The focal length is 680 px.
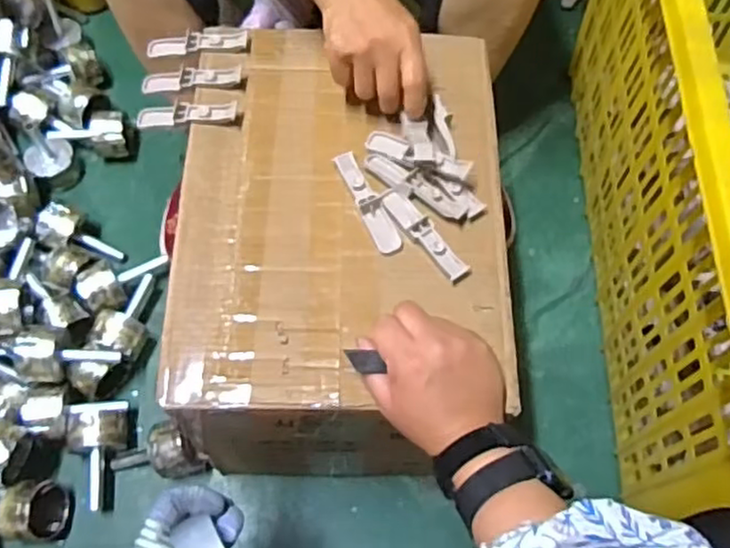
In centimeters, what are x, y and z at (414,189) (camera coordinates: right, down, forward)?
(4.2, -7.2, 58.0)

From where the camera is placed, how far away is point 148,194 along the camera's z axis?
94.2 centimetres

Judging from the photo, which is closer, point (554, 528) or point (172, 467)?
point (554, 528)

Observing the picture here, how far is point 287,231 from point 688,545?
1.206 feet

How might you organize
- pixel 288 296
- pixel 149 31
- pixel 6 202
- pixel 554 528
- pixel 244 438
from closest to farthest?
pixel 554 528 < pixel 288 296 < pixel 244 438 < pixel 149 31 < pixel 6 202

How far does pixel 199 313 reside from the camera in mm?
540

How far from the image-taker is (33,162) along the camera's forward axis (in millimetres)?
907

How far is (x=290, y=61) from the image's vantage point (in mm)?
642

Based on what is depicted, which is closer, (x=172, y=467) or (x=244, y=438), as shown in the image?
(x=244, y=438)

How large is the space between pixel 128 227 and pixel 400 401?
0.583 meters

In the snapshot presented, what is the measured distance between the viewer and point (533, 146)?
99.3 cm

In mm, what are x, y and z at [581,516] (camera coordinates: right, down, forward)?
(119, 134, 376)

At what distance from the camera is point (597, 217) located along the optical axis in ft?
2.881

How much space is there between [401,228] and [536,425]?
394 millimetres

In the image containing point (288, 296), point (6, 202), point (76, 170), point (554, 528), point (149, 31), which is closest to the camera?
point (554, 528)

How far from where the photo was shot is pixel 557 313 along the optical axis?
0.895 m

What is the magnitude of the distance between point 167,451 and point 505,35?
1.930 ft

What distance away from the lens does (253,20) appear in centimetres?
73.3

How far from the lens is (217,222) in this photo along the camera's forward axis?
1.894 feet

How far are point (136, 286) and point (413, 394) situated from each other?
19.86 inches

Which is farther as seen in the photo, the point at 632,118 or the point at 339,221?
the point at 632,118

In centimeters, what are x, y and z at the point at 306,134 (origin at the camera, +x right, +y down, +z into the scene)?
(-5.3, -12.6, 61.4)

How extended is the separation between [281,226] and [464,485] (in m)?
0.260
